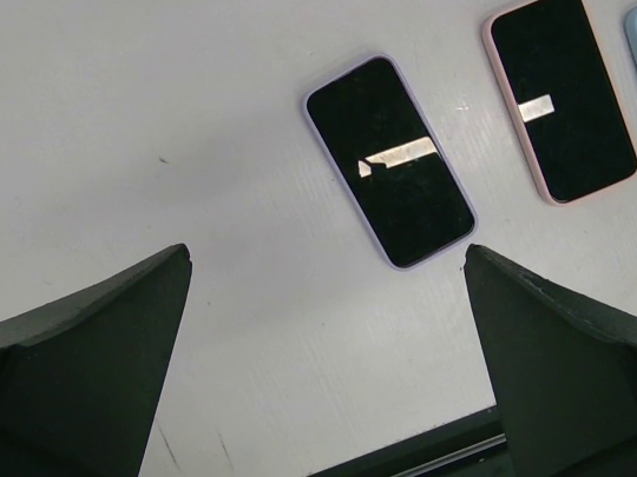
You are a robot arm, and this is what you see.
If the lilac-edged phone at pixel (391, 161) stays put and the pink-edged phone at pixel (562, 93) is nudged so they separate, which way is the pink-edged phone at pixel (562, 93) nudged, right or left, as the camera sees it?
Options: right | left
right
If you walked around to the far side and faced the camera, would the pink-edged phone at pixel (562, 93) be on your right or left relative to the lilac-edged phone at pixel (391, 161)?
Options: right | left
left
